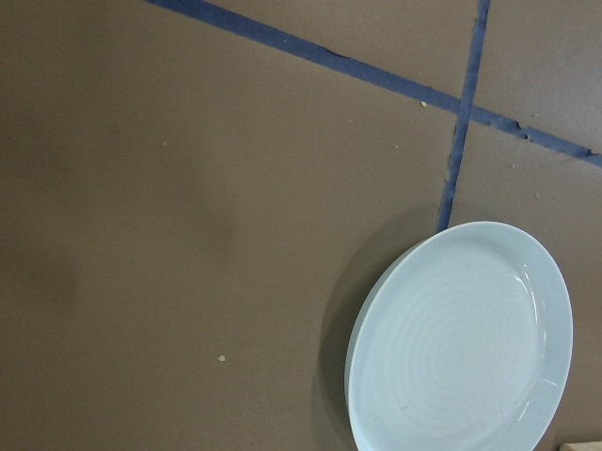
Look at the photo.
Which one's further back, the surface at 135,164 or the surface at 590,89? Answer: The surface at 590,89.
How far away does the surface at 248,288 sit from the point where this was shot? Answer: Approximately 0.236m.
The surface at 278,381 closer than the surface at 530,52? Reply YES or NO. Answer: YES.
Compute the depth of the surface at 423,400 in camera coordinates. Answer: Approximately 0.288m.
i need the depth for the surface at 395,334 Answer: Approximately 0.273m.
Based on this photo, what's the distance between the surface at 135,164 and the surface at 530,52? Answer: Approximately 0.269m.
